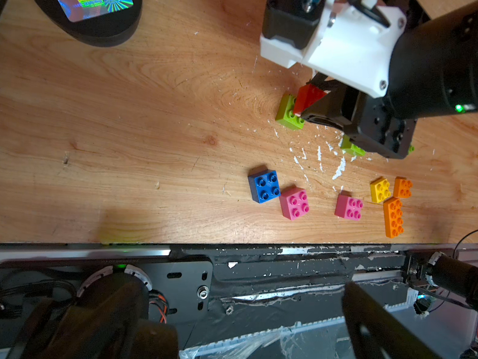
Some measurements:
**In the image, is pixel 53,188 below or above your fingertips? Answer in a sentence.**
Pixel 53,188 appears above the fingertips in the image.

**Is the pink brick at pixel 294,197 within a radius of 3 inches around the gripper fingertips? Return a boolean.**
False

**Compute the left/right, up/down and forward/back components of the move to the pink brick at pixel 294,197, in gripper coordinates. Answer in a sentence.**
Measured from the fingertips in the end effector's frame, the pink brick at pixel 294,197 lies 2.8 inches right, 2.1 inches down and 6.5 inches forward.

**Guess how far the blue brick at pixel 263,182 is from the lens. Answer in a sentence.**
The estimated depth of the blue brick at pixel 263,182 from the camera is 9.8 inches.

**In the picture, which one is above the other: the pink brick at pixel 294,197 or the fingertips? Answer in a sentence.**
The pink brick at pixel 294,197 appears above the fingertips in the picture.

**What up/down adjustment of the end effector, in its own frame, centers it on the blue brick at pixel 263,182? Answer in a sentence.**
The up/down move of the end effector in its own frame that lines it up with the blue brick at pixel 263,182 is 1.2 inches down.

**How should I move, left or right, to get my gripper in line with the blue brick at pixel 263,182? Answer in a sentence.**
To line up with the blue brick at pixel 263,182, the gripper must shift right.

